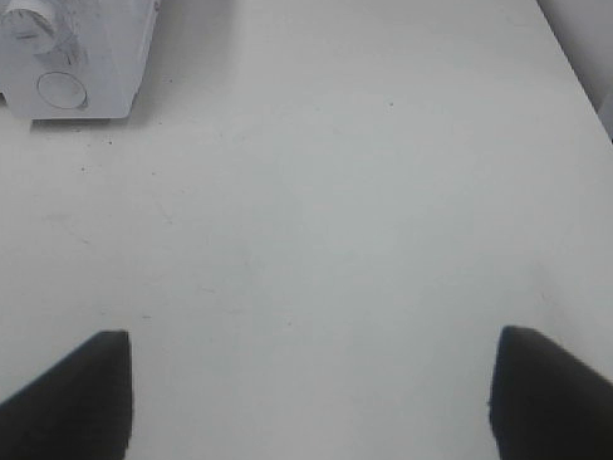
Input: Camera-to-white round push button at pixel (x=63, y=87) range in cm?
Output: 48.9
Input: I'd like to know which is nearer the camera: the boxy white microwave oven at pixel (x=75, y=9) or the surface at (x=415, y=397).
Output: surface at (x=415, y=397)
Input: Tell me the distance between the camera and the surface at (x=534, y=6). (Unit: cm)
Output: 66.1
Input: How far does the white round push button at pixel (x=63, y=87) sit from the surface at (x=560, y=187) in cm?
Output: 39.6
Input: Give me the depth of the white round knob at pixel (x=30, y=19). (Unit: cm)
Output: 42.5
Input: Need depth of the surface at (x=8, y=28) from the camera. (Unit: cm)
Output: 42.9
